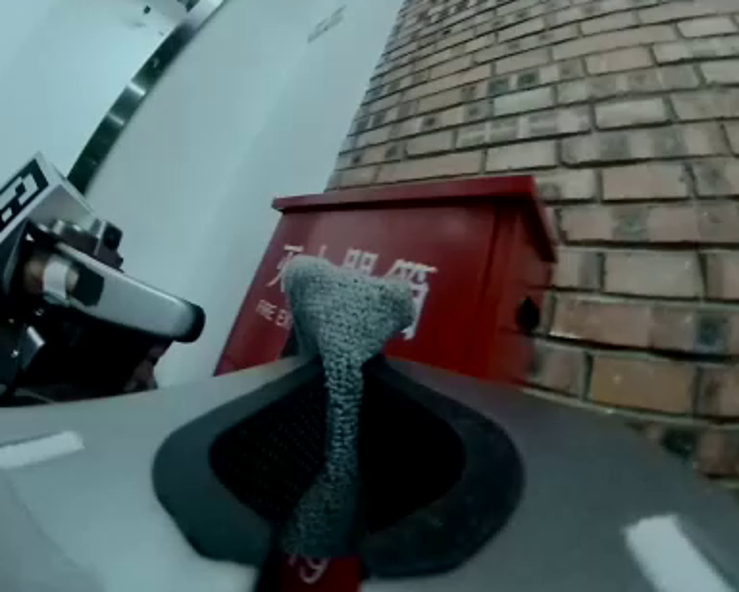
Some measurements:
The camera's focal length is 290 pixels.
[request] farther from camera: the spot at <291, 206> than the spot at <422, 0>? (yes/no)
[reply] no
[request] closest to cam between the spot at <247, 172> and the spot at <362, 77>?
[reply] spot at <247, 172>
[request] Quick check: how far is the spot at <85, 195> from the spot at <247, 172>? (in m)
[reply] 0.399
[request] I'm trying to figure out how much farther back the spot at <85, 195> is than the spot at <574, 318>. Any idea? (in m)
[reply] 0.133
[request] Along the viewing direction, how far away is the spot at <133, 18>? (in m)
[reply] 1.445
